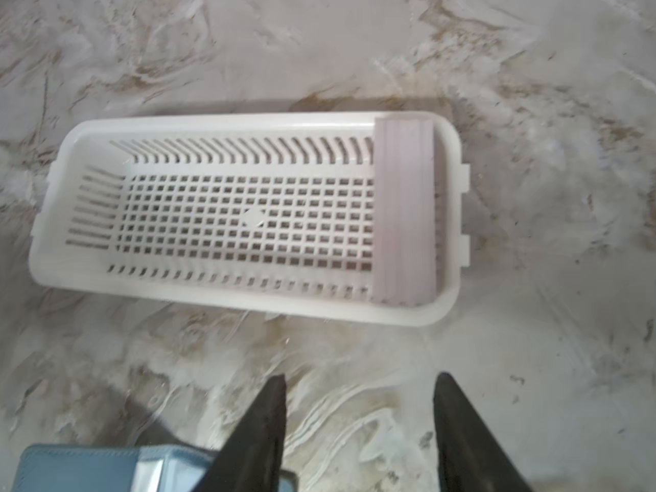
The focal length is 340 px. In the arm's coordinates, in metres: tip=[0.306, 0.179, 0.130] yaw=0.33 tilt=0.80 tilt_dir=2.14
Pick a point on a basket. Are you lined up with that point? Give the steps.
Basket: pixel (223, 122)
Where the gripper would land if lowered vertically: (403, 350)
Gap right in the image ≈ -0.103 m
Gap up in the image ≈ 0.127 m
Image right, in the arm's axes = (cos(yaw), sin(yaw)) = (cos(0.33), sin(0.33)) = (0.946, 0.324)
Image up, in the arm's axes = (-sin(yaw), cos(yaw)) = (-0.324, 0.946)
Move = gap right × image right + gap up × image up = -0.103 × (0.946, 0.324) + 0.127 × (-0.324, 0.946) = (-0.139, 0.087) m
New position = tip + move = (0.306, 0.179) + (-0.139, 0.087) = (0.167, 0.266) m
Distance to move = √((-0.139)² + 0.087²) = 0.164 m
Lined up (within 0.02 m)? 0.164 ≥ 0.02, so no
